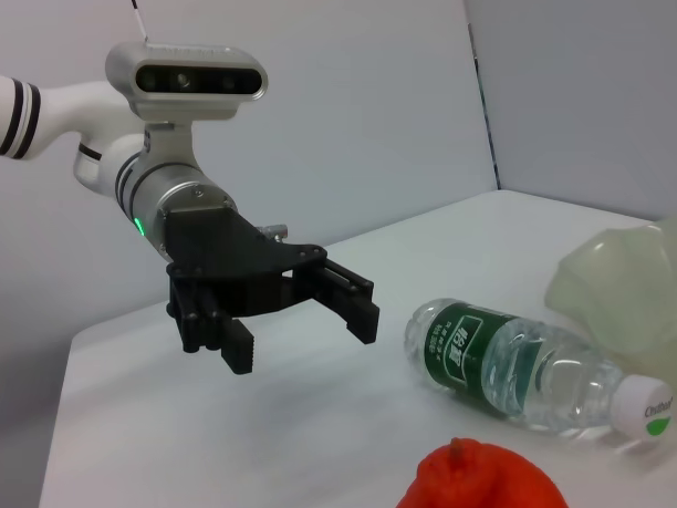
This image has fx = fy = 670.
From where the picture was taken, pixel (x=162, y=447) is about 20.5in away.
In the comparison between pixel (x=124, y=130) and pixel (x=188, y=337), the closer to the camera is pixel (x=188, y=337).
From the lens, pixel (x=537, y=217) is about 31.9in away.
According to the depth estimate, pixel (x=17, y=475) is 34.2in from the camera.
